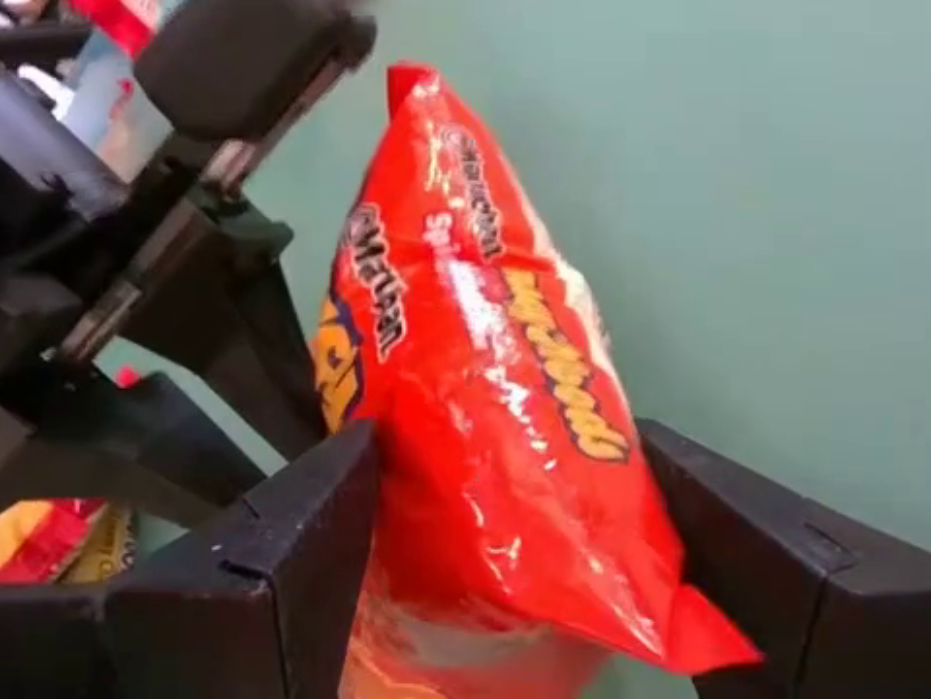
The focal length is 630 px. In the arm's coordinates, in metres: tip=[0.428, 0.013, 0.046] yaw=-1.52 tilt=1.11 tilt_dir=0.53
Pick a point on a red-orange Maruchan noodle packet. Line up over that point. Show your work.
Red-orange Maruchan noodle packet: pixel (489, 389)
Going straight down, the gripper lands at: (520, 452)
Gap right in the image ≈ 0.007 m (as if seen from straight overhead; perspective puts the point's pixel left of the landing spot)
Gap up in the image ≈ 0.004 m
Image right, in the arm's axes = (cos(yaw), sin(yaw)) = (cos(-1.52), sin(-1.52)) = (0.051, -0.999)
Image up, in the arm's axes = (-sin(yaw), cos(yaw)) = (0.999, 0.051)
Move = gap right × image right + gap up × image up = 0.007 × (0.051, -0.999) + 0.004 × (0.999, 0.051) = (0.004, -0.007) m
Target = tip + move = (0.428, 0.013) + (0.004, -0.007) = (0.432, 0.006) m
Distance to move = √(0.004² + (-0.007)²) = 0.008 m
Lined up to begin with (within 0.02 m)? 0.008 < 0.02, so yes
